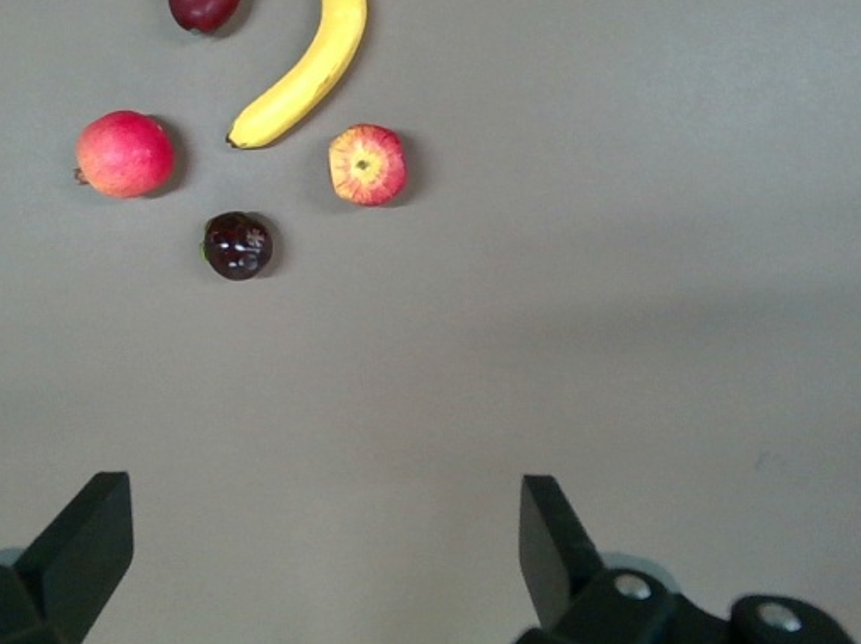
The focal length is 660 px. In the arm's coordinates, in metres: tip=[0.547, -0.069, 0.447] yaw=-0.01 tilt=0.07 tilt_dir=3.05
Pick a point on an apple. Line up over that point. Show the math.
Apple: pixel (367, 162)
Spot straight below the gripper: (392, 286)
Error right in the image ≈ -0.016 m
Error up in the image ≈ 0.110 m
Image right, in the arm's axes = (cos(yaw), sin(yaw)) = (cos(-0.01), sin(-0.01)) = (1.000, -0.010)
Image up, in the arm's axes = (-sin(yaw), cos(yaw)) = (0.010, 1.000)
Move = error right × image right + error up × image up = -0.016 × (1.000, -0.010) + 0.110 × (0.010, 1.000) = (-0.015, 0.110) m
Target = tip + move = (0.547, -0.069) + (-0.015, 0.110) = (0.532, 0.041) m
Length of the move = √((-0.015)² + 0.110²) = 0.111 m
Lined up already (within 0.02 m)? 0.111 ≥ 0.02, so no
